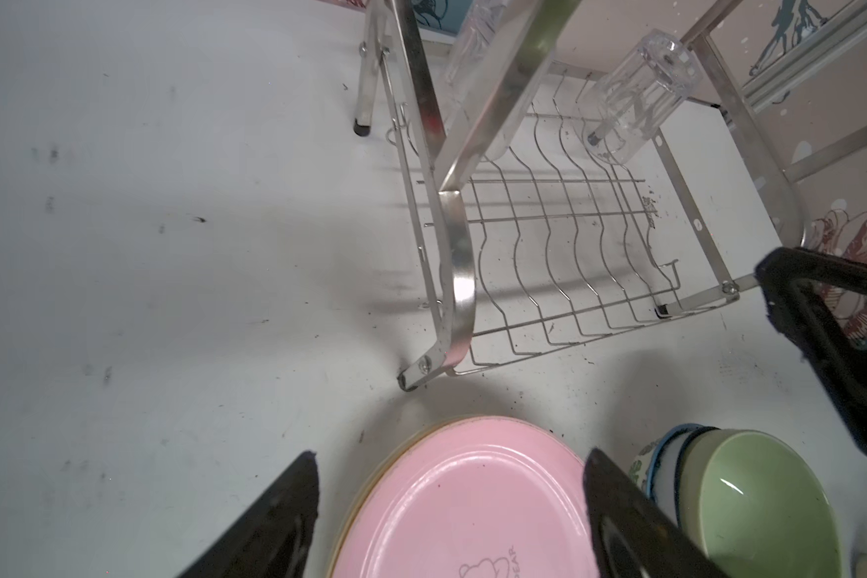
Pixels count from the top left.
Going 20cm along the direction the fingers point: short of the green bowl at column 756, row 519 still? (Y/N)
N
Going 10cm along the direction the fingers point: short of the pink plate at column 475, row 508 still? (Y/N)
N
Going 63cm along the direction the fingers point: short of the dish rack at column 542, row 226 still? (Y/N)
N
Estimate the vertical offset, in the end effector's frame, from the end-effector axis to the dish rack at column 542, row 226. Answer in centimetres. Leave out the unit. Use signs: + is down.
+3.3
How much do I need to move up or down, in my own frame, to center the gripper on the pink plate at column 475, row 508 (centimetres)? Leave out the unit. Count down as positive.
+15.1
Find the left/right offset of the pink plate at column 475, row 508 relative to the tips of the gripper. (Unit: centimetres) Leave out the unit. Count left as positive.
-2.0
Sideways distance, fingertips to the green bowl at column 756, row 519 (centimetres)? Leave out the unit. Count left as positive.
-23.9
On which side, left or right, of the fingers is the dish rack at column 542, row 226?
right
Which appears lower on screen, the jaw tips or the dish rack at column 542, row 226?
the jaw tips
